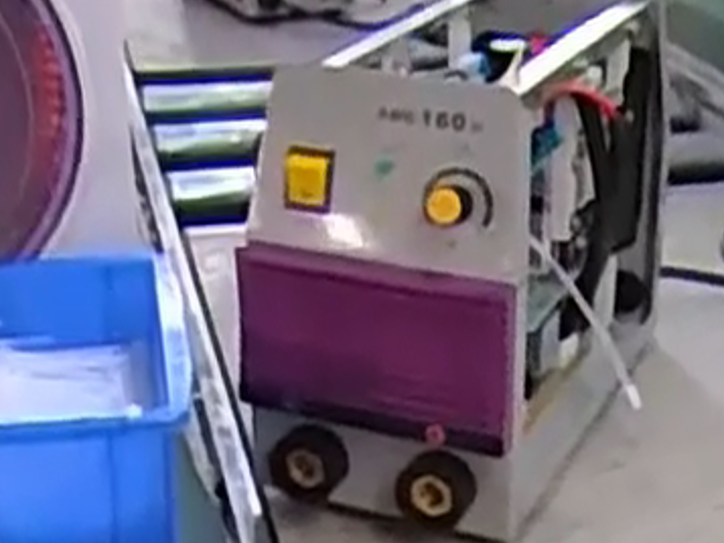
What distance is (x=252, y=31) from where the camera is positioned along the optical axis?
186.3 centimetres

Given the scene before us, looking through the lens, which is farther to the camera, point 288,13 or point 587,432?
point 288,13

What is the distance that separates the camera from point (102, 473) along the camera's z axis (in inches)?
27.03

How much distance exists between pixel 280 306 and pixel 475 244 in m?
0.10

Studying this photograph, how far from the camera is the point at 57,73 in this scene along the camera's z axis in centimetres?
87.1

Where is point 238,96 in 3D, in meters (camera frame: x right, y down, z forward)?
(-0.130, -0.185, 1.592)

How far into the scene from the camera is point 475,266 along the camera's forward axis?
0.76 m

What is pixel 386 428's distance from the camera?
29.89 inches

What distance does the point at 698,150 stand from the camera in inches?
57.07

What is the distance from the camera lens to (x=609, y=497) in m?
0.83

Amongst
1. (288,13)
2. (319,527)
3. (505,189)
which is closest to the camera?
(505,189)

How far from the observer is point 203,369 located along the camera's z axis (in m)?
0.93

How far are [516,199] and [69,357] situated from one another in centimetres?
27.4

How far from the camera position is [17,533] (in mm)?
700

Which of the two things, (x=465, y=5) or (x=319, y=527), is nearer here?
(x=319, y=527)

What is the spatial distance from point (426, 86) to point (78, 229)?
0.43 metres

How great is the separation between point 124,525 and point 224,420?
0.19m

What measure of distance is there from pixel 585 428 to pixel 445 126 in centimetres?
25.8

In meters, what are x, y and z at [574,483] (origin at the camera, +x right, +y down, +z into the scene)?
(0.119, 0.118, 0.834)

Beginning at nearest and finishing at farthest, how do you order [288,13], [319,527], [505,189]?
[505,189], [319,527], [288,13]

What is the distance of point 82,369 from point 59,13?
0.642ft

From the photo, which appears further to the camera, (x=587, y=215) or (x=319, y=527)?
(x=587, y=215)

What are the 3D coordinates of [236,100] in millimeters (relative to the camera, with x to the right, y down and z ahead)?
(-132, -180, 1590)
